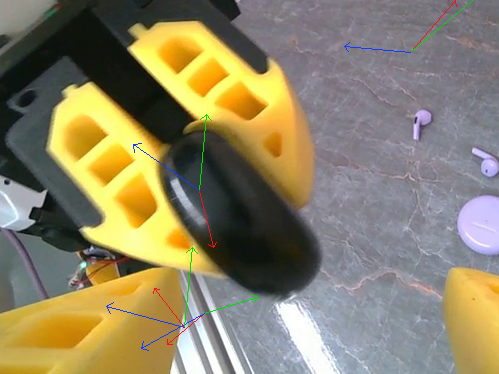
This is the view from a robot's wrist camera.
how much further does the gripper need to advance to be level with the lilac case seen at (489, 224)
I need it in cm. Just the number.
19.9
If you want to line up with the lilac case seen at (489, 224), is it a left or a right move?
right
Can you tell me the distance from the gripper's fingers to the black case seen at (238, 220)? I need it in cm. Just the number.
2.5
